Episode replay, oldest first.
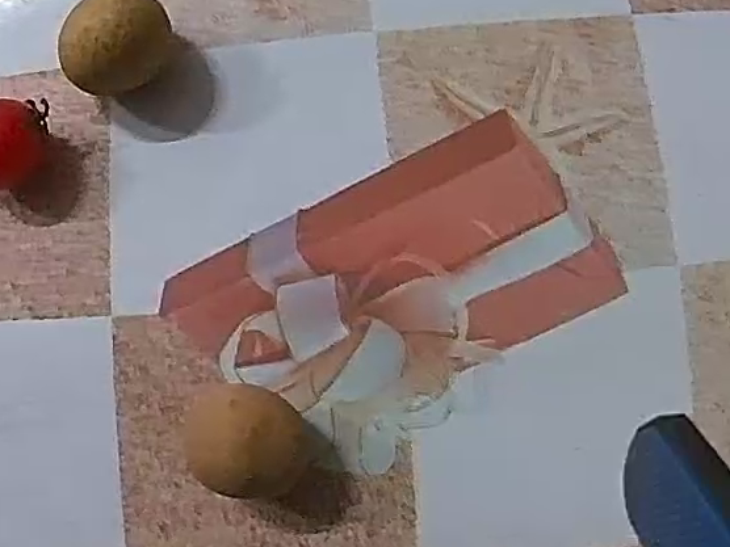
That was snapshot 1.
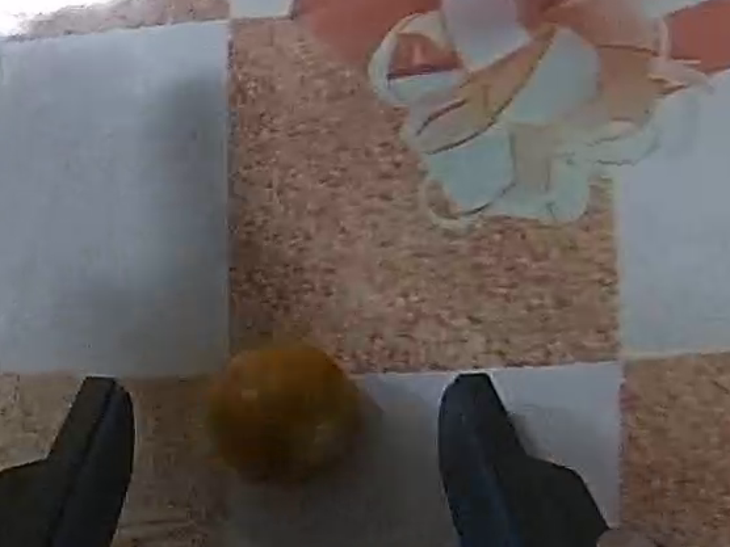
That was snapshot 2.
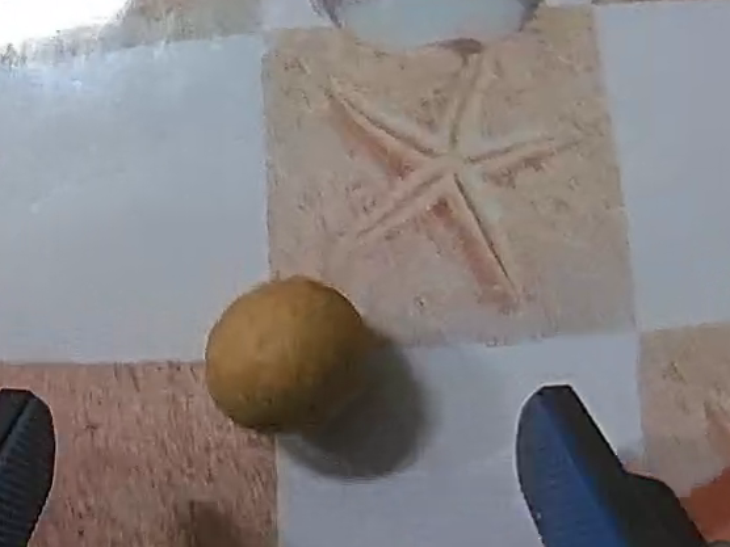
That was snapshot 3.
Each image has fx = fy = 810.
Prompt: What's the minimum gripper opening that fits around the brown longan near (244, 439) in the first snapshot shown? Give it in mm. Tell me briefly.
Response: About 25 mm, judging by the image.

